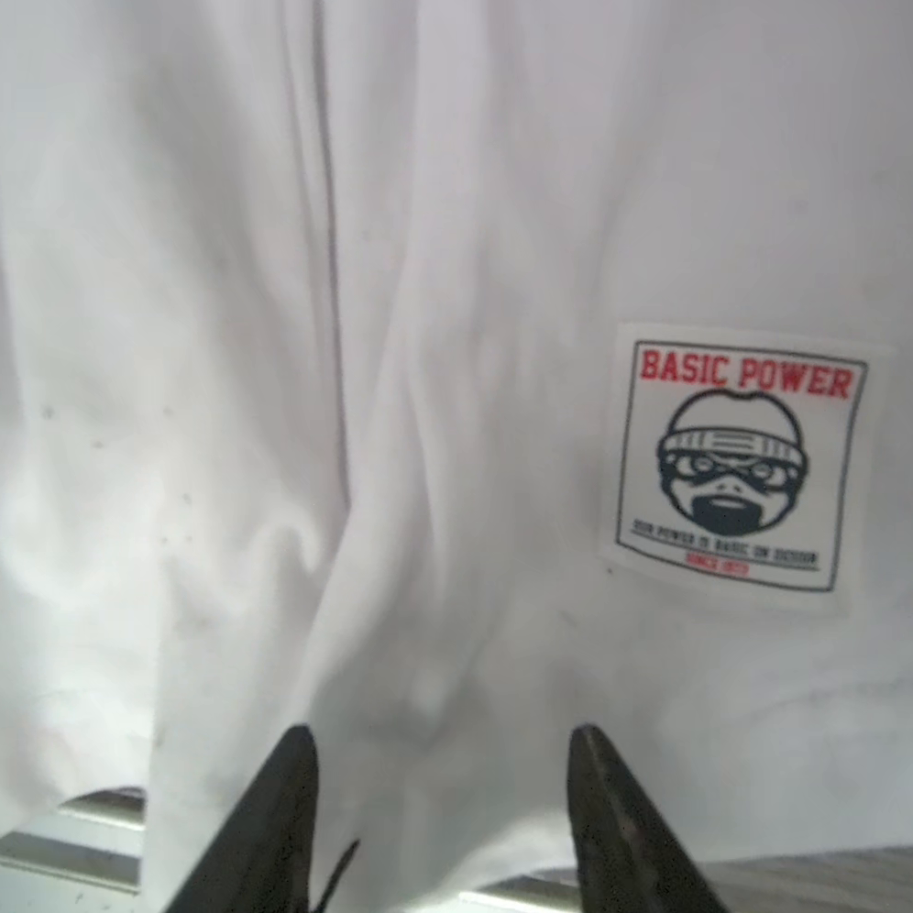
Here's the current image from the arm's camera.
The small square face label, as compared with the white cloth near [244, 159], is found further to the right in the image.
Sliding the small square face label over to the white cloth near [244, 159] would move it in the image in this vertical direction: up.
